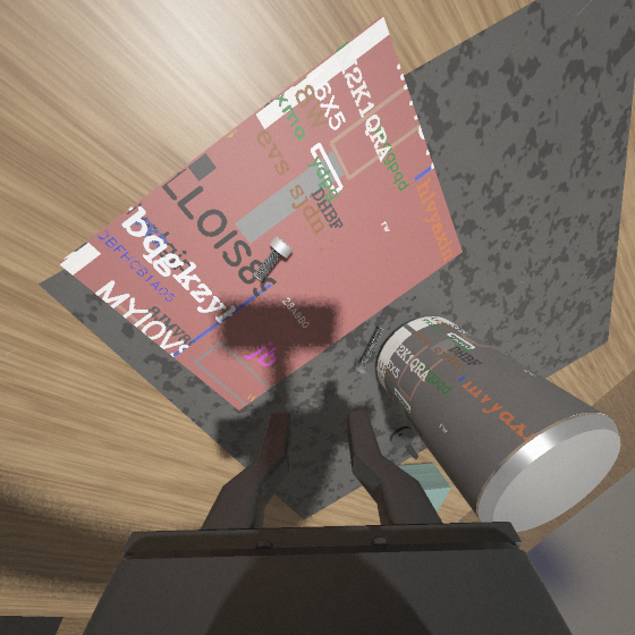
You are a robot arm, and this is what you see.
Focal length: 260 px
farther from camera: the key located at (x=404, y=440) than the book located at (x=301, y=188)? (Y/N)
Y
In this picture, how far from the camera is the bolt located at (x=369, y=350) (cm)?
19 cm
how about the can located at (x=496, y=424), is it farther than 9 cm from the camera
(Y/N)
Y
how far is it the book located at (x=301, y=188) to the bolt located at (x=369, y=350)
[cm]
12 cm
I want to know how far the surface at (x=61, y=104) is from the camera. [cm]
11 cm
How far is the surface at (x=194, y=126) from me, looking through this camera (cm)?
12 cm
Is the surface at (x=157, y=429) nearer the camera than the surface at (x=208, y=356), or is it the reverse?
the surface at (x=208, y=356)
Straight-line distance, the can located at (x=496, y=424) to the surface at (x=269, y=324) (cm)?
12 cm
